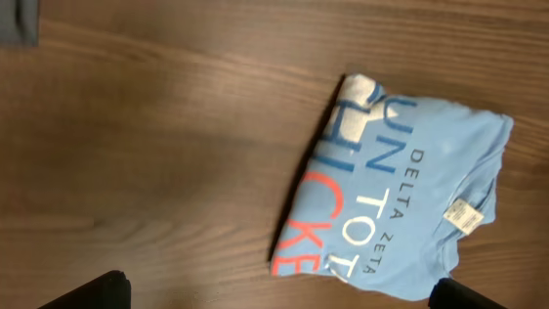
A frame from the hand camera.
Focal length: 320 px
<question>Along the line the hand is pointing, how far ahead of the fingertips does the black cloth near <2, 19> lie, in cm?</question>
<answer>About 18.2 cm, forward only.</answer>
<question>Along the line the hand is pointing, how far ahead of the fingertips does the blue cloth near <408, 153> lie, in cm?</question>
<answer>About 21.3 cm, forward only.</answer>
<question>Along the line the hand is pointing, how far ahead of the fingertips does the white care label lie, in cm?</question>
<answer>About 21.4 cm, forward only.</answer>
<question>Compute the x-y correction (gripper frame, no approach) needed to point the gripper at the black cloth near <2, 19>. In cm, please.</question>
<answer>You'd go 20.2 cm left and 7.4 cm up.</answer>
<question>Which way is the blue cloth near <408, 153>, left or right of the gripper jaws?</question>
<answer>Going by the photo, right.</answer>
<question>The white care label, relative to the gripper: left side or right side?</question>
<answer>Easy: right.</answer>
